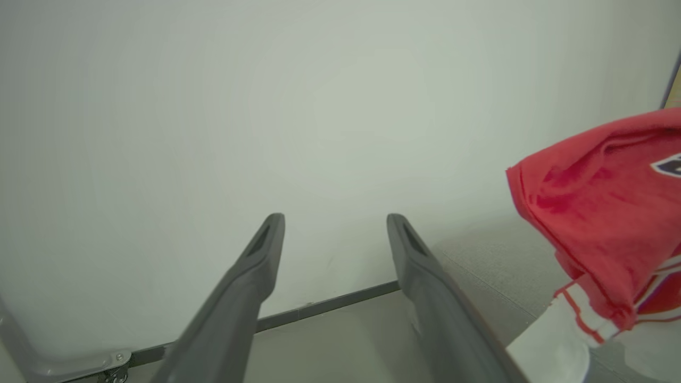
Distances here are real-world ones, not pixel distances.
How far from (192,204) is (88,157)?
0.22 m

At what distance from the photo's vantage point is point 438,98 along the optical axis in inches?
30.59

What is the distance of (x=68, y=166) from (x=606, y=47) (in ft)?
5.99

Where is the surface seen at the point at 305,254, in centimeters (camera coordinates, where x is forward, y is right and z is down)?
(78.8, -10.6, 15.6)

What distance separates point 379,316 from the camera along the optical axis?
0.88 m

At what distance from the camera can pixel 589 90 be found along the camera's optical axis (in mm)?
1050

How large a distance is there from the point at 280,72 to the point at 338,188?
1.100 ft

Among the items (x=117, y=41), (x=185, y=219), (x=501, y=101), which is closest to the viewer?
(x=117, y=41)

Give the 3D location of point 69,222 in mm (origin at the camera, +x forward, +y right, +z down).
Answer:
(534, -585, 42)

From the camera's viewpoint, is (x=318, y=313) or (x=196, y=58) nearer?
(x=196, y=58)

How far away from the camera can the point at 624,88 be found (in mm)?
1157

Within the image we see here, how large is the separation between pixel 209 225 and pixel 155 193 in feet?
0.46

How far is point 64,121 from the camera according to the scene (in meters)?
0.48

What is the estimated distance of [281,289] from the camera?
2.600 feet

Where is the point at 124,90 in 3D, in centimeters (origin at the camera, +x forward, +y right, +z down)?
(50.5, -43.5, -22.7)

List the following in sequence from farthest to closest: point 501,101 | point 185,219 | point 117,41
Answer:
point 501,101 → point 185,219 → point 117,41

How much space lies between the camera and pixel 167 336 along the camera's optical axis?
0.69 metres

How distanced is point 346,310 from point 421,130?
2.131ft

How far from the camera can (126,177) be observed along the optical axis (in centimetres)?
55.3

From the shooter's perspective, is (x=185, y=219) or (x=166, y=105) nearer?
(x=166, y=105)

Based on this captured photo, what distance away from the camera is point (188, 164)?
1.942 feet

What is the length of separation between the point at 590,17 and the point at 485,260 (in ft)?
3.57
